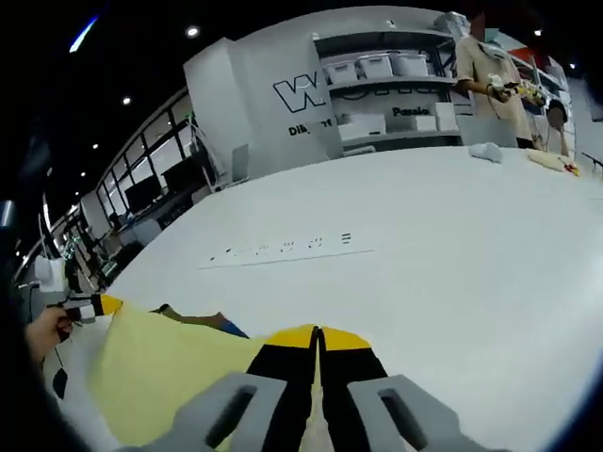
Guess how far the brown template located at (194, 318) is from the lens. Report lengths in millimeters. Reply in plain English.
The distance between the lens and the brown template located at (194, 318) is 194 mm.
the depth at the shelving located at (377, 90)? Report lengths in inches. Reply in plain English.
The shelving located at (377, 90) sits 70.4 in from the camera.
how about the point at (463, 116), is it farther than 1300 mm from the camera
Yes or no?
No.
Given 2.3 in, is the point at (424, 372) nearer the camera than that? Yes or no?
No.
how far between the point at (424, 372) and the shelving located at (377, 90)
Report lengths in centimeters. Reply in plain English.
The 3D distance between the point at (424, 372) and the shelving located at (377, 90) comes to 256.4 cm.
